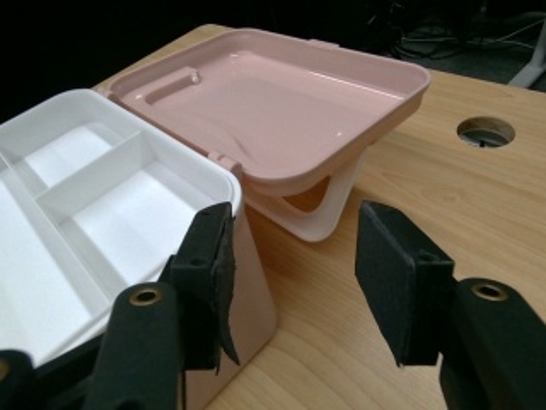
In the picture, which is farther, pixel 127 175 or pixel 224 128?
pixel 224 128

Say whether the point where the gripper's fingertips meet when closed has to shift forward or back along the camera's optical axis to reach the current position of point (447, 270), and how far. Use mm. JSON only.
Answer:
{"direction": "back", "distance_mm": 43}

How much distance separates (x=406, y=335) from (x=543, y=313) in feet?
0.734

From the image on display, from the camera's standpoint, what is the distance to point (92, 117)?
0.290 metres

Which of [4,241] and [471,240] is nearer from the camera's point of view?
[4,241]

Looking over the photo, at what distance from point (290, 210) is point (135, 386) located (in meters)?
0.220

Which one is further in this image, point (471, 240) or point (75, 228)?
point (471, 240)

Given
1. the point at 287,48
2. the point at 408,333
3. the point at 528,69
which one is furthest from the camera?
the point at 528,69

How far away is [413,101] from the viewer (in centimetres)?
24.2

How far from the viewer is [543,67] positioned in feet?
4.803

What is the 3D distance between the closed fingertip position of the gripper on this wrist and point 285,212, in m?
0.156

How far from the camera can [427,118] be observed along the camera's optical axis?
39.0cm

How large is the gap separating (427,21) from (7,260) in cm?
210.1

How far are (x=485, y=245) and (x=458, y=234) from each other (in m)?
0.020

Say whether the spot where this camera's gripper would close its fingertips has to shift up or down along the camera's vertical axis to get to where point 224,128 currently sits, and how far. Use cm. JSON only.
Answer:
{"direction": "up", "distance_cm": 6.3}

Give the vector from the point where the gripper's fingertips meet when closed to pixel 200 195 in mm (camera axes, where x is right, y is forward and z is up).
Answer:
(-48, 99, 12)

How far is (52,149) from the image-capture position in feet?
0.911

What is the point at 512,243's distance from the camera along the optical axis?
0.900ft

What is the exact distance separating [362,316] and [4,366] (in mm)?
234

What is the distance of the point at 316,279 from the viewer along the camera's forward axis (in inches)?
11.18

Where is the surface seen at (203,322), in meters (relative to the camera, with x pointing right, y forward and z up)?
(-0.014, 0.073, -0.023)

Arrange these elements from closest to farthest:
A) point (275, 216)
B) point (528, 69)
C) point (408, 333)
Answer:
point (408, 333) < point (275, 216) < point (528, 69)

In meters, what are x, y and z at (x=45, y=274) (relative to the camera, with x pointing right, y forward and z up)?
(-0.122, 0.195, -0.037)

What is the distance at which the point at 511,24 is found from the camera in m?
1.748

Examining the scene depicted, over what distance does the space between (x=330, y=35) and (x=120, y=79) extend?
4.801ft

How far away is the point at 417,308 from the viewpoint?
0.072 metres

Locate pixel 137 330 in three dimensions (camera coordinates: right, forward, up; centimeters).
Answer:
(-2.2, 5.8, -2.0)
